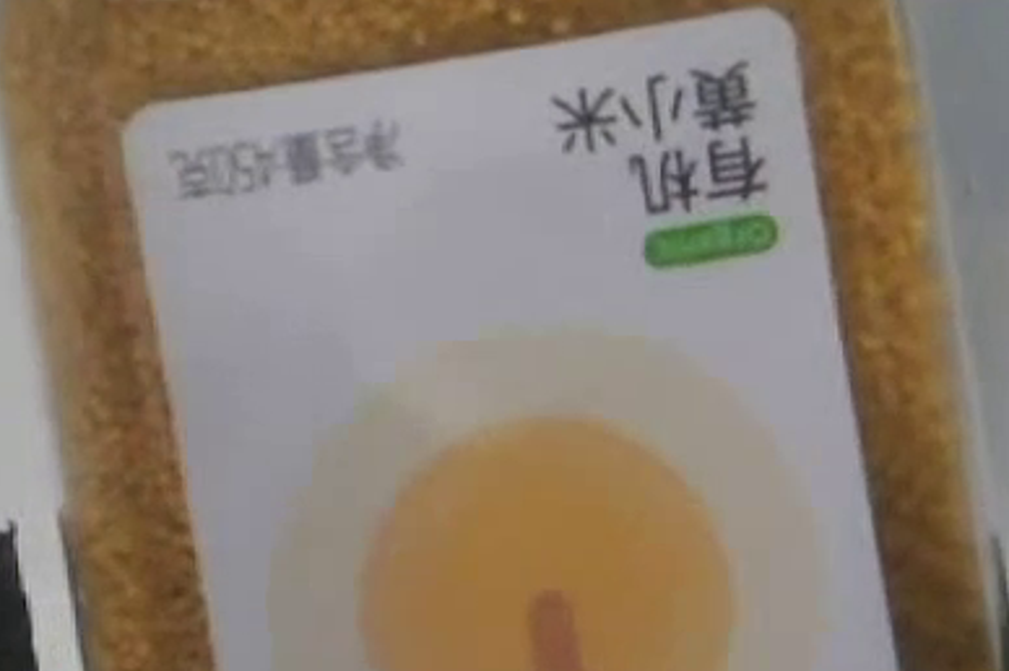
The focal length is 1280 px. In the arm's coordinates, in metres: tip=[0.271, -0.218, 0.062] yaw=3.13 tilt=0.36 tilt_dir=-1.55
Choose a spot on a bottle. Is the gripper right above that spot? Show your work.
Bottle: at (521, 342)
Spot straight below the gripper: (533, 624)
Gap right in the picture ≈ -0.001 m
Gap up in the picture ≈ 0.027 m
Picture right, in the arm's axes = (cos(yaw), sin(yaw)) = (cos(3.13), sin(3.13)) = (-1.000, 0.012)
Picture up, in the arm's axes = (-sin(yaw), cos(yaw)) = (-0.012, -1.000)
Move = gap right * picture right + gap up * picture up = -0.001 * (-1.000, 0.012) + 0.027 * (-0.012, -1.000) = (0.001, -0.027) m
Target = tip + move = (0.271, -0.218) + (0.001, -0.027) = (0.272, -0.245) m
Length of the move = sqrt(0.001^2 + (-0.027)^2) = 0.027 m
Lined up (within 0.02 m)? 0.027 >= 0.02, so no
